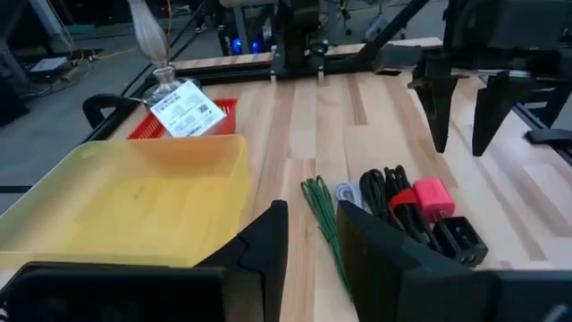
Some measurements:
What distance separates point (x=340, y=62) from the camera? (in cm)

Roughly 64.6 centimeters

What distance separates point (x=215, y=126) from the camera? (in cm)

Roughly 45.0 centimeters

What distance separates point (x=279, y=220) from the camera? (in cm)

Roughly 8.6 centimeters

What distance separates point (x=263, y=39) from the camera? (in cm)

Roughly 266.8 centimeters

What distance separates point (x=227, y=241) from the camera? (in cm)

Roughly 30.8 centimeters

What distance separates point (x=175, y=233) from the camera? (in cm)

Roughly 35.4 centimeters

